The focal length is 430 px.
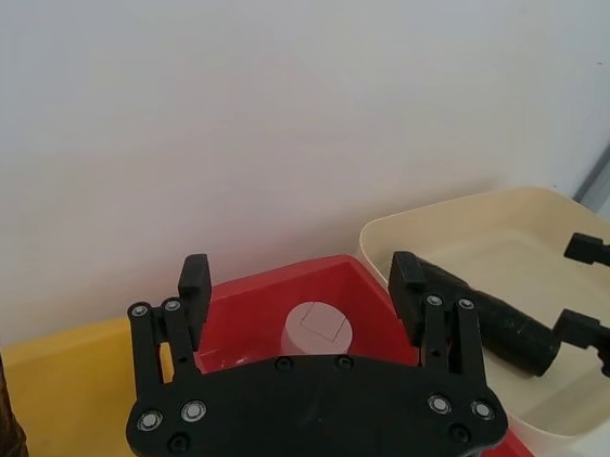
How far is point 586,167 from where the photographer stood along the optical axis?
0.71 metres

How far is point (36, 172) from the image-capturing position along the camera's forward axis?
0.849ft

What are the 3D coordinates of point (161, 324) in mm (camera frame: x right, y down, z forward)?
(-51, 34, 151)

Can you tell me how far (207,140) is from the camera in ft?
1.03

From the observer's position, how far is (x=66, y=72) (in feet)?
0.77

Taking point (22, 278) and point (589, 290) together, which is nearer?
point (22, 278)

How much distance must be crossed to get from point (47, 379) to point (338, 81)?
30.7 centimetres

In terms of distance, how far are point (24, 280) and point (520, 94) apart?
520 millimetres

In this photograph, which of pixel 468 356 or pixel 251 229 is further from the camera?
pixel 251 229

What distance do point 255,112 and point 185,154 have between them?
0.06 meters

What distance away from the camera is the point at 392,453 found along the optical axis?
0.09 metres

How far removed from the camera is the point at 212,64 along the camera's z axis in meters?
0.28

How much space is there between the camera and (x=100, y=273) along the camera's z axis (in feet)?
1.08

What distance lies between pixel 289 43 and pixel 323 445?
10.81 inches

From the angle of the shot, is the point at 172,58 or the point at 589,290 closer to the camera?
the point at 172,58

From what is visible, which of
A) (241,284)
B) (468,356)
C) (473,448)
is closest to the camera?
(473,448)

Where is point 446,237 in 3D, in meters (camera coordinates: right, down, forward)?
(0.177, 0.011, 0.538)

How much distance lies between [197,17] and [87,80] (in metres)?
0.07

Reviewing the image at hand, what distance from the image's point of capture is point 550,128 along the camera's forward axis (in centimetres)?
56.7

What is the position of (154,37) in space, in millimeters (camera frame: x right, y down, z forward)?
(-89, -114, 249)

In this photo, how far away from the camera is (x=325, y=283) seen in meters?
0.41

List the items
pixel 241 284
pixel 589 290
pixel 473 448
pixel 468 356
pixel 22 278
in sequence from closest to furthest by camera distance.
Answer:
pixel 473 448 < pixel 468 356 < pixel 22 278 < pixel 241 284 < pixel 589 290

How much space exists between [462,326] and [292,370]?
2.46 inches
